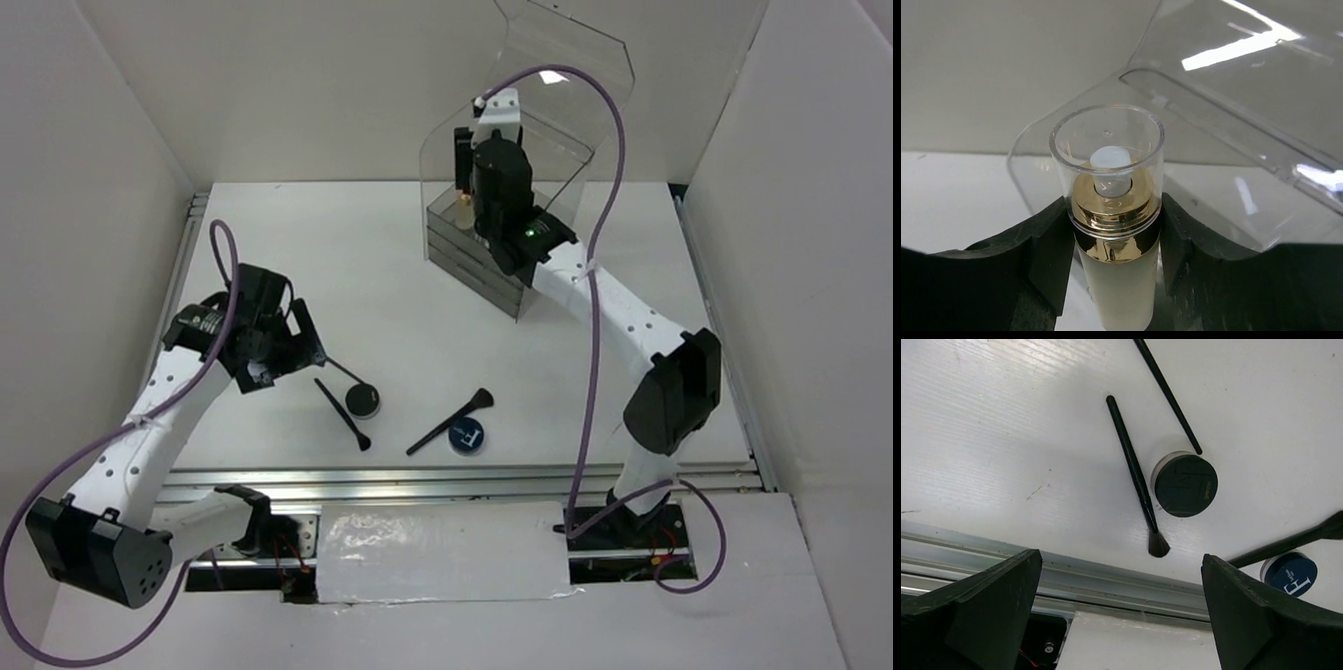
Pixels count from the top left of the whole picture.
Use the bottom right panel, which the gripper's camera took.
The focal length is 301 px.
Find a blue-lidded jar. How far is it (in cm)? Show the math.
Pixel: (1290, 571)
Edges: (1266, 560), (1315, 583)
Apparent size = √((1315 - 1266)² + (583 - 560)²) = 54 px
Actual size ≈ 6.9 cm
Distance from the camera = focal length · actual size / apparent size = 301 · 6.9 / 54 = 38.5 cm
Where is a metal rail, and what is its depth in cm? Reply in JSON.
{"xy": [1100, 575], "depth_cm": 36.8}
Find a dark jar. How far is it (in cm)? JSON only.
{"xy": [1185, 483], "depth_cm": 28.7}
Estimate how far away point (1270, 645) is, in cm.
7.6
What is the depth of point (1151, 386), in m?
0.269
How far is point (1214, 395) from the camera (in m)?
0.282
